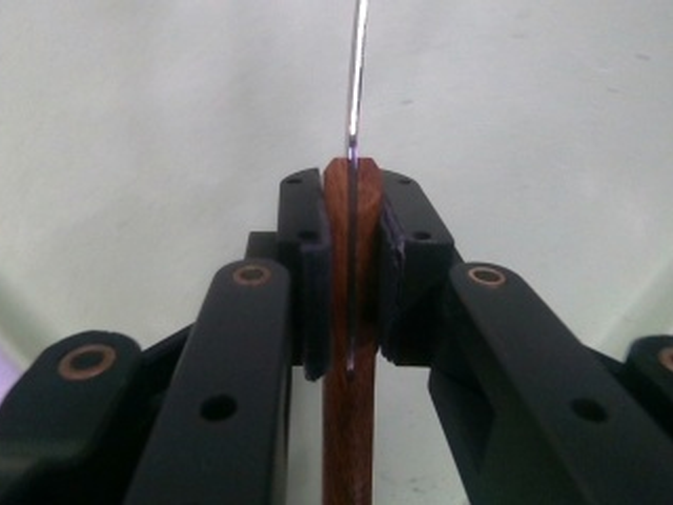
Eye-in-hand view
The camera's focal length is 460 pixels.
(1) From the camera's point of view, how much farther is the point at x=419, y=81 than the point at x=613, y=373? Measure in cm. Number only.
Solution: 7.8
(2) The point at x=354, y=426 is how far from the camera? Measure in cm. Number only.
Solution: 9.6
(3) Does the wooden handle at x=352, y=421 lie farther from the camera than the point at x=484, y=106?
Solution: No
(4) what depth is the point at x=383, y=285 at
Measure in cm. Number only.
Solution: 9.3
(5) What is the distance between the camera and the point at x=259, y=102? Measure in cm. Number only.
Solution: 13.3
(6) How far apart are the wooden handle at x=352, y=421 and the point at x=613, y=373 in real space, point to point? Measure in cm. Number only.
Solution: 4.9
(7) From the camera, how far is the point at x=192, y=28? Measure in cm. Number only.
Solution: 12.9
